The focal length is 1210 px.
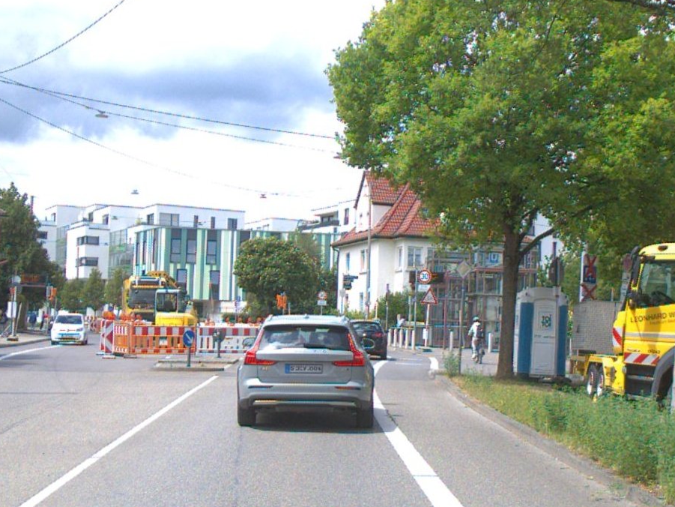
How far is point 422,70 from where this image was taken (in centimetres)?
2686

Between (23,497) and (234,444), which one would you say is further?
(234,444)

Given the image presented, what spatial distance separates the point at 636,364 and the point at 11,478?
1061cm

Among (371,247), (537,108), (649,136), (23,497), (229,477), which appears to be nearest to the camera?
(23,497)

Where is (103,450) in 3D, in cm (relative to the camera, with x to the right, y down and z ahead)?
(-258, 206, 1314)

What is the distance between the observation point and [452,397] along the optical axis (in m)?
22.8

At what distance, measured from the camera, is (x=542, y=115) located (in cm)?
2561

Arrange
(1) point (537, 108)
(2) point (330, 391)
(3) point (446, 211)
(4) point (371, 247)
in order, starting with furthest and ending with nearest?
1. (4) point (371, 247)
2. (3) point (446, 211)
3. (1) point (537, 108)
4. (2) point (330, 391)

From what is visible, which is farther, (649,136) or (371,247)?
(371,247)

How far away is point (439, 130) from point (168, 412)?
10335 mm

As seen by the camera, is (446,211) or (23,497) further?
(446,211)

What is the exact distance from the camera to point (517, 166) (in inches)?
1016

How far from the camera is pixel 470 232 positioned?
32.5 metres

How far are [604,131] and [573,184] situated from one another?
3.80 m

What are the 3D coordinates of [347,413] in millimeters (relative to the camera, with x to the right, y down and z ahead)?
(128, 2038, 16081)

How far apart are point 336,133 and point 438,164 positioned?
278cm

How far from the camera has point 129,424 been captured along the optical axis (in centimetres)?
1612

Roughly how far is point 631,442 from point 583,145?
17.7 metres

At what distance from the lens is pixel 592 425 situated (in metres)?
12.6

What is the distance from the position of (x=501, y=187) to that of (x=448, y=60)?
293 cm

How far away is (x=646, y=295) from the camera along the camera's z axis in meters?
18.2

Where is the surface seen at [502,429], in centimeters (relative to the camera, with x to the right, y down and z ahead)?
(225, 228, 1649)

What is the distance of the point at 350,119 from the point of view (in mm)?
28706
